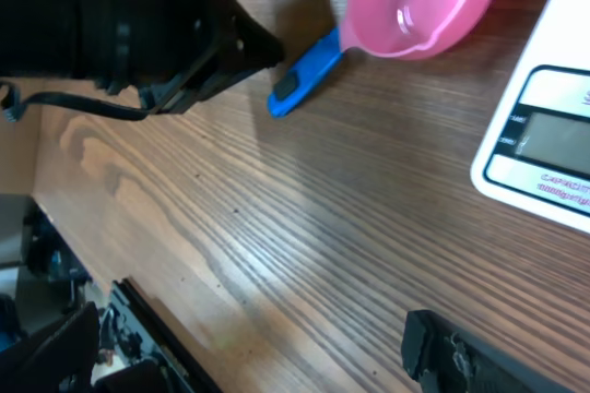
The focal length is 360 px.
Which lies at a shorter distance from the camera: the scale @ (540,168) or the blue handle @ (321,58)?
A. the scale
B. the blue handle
A. the scale
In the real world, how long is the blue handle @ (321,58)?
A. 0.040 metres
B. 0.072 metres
B. 0.072 metres
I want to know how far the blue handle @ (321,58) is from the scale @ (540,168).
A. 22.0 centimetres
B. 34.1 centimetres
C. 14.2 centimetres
C. 14.2 centimetres
